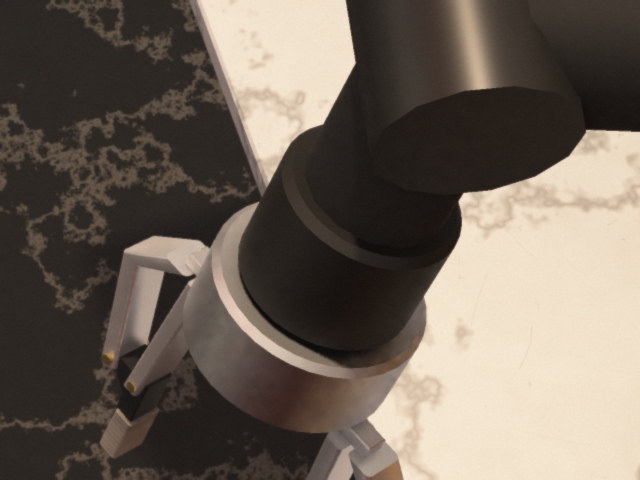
Query: Looking at this photo, what's the depth of the spot at column 287, row 152 (mm)?
Result: 724
Query: Give the depth of the spot at column 304, row 438 relative to the camera. (in mm)
Result: 1914
Query: Checking: how far is the spot at column 290, row 286 from my camera right now (mm)?
Result: 722
Query: Say the depth of the spot at column 295, row 324. (in mm)
Result: 730
Query: In this picture, how far from the camera is the spot at column 457, row 128 (mm)?
Result: 651
Query: Which is the more faraway one, the spot at column 420, row 78 or the spot at column 143, row 77?
Result: spot at column 143, row 77
Query: What is the distance between the spot at column 290, row 286 and the spot at column 295, row 324, measured point to point (mm)?
Result: 15
